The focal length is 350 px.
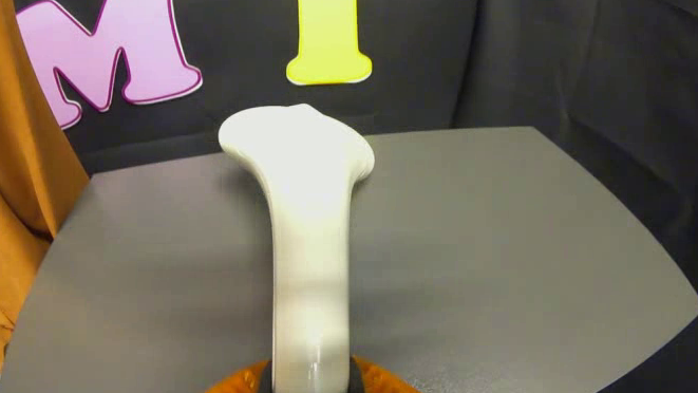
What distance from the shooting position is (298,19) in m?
0.545

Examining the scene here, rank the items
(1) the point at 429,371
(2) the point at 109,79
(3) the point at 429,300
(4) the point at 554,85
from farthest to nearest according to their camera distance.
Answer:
(4) the point at 554,85
(2) the point at 109,79
(3) the point at 429,300
(1) the point at 429,371

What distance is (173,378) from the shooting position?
14.1 cm

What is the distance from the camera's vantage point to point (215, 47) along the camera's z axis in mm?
532

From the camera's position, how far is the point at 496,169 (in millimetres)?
315

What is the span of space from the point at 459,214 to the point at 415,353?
13.3cm

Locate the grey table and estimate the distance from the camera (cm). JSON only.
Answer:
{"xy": [528, 265], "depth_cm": 21.6}

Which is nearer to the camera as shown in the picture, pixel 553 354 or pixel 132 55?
pixel 553 354

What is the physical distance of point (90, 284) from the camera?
0.625 ft

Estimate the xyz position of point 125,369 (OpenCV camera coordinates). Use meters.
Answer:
(-0.124, 0.111, 0.140)

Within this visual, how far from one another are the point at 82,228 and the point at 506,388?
349 millimetres

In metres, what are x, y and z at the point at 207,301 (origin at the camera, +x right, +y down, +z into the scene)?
(-0.085, 0.073, 0.188)

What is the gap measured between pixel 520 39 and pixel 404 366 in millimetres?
723

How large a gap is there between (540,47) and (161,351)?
794 millimetres

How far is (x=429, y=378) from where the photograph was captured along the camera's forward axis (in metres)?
0.153

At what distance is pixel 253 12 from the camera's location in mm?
510

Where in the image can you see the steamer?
[306,265]

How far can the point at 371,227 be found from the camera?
0.812 ft

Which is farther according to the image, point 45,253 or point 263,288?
point 45,253
